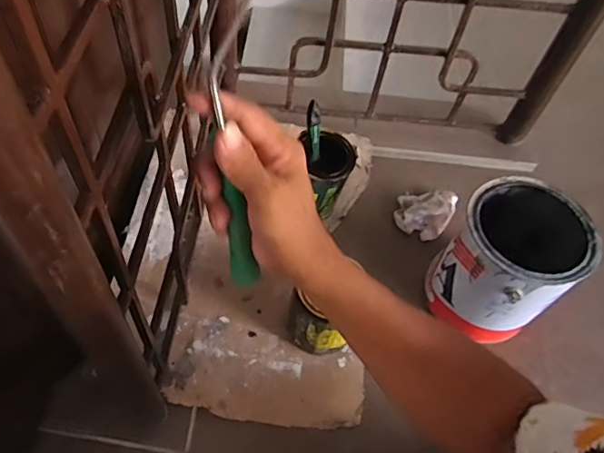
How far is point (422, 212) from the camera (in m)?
0.87
